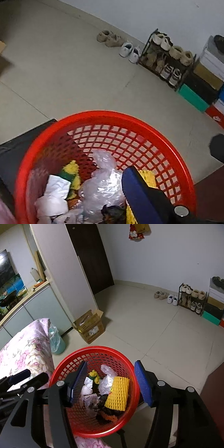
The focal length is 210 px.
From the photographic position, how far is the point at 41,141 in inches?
7.62

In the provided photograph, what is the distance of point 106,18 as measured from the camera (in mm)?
1836

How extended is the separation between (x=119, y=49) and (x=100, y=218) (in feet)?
5.343

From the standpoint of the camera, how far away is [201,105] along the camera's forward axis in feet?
5.207

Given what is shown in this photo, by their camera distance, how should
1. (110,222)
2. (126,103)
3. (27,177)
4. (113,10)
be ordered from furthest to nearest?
(113,10) > (126,103) > (110,222) > (27,177)

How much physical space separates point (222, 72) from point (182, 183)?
1.457 meters

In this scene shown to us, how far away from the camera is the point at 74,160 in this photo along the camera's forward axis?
0.932 feet

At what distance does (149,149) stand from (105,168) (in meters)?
0.067

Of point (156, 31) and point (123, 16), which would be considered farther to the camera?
point (123, 16)

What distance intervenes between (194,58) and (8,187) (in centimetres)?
167.1

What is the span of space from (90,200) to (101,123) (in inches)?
4.38

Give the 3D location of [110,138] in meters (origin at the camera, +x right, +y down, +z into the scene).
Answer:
(-0.001, 0.035, 0.277)

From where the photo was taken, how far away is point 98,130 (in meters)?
0.262

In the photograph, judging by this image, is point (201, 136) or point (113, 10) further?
point (113, 10)

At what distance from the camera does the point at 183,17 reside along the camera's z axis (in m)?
1.505

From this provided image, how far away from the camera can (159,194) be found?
9.2 centimetres

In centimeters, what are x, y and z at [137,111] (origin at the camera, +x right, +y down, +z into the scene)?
(16.5, -0.4, 131.4)

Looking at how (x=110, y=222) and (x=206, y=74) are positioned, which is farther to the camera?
(x=206, y=74)

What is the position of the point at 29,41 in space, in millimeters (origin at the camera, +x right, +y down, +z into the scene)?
(-598, -549, 1400)

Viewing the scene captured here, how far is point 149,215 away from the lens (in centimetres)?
8.4

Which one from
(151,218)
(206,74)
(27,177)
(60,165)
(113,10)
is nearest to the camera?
(151,218)

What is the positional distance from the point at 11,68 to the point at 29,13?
895mm

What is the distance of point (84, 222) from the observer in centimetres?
27.2
